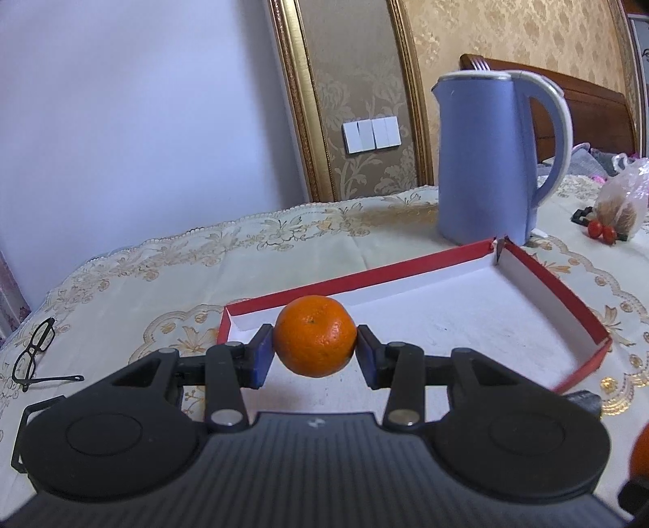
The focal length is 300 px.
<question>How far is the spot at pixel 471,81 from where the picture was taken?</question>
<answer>27.6 centimeters.</answer>
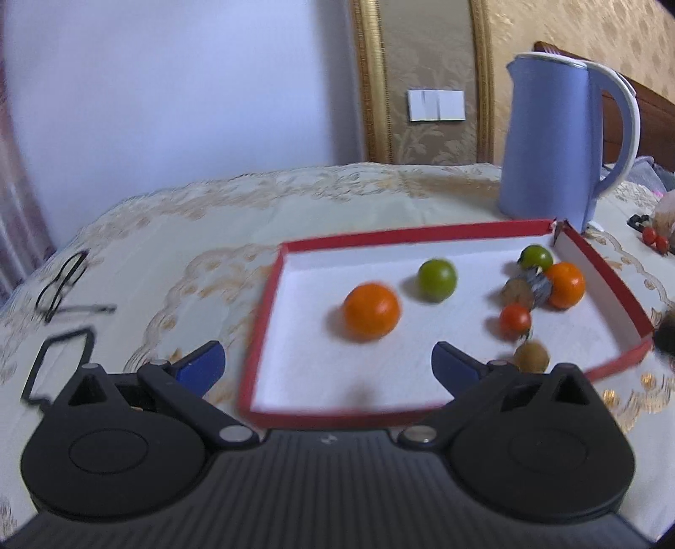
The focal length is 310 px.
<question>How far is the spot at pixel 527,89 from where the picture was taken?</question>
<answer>28.2 centimeters.</answer>
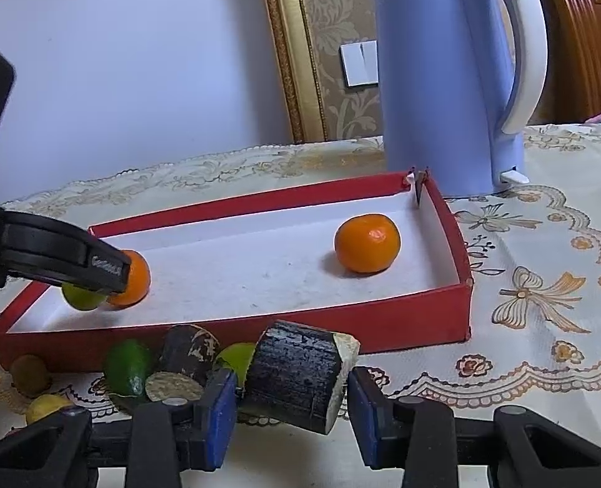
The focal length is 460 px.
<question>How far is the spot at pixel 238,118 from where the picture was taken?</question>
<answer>103.3 centimeters.</answer>
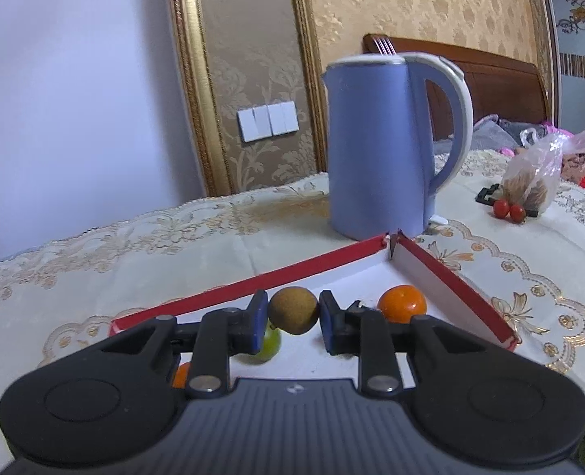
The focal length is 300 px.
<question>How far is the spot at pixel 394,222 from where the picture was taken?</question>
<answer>36.3 centimeters.</answer>
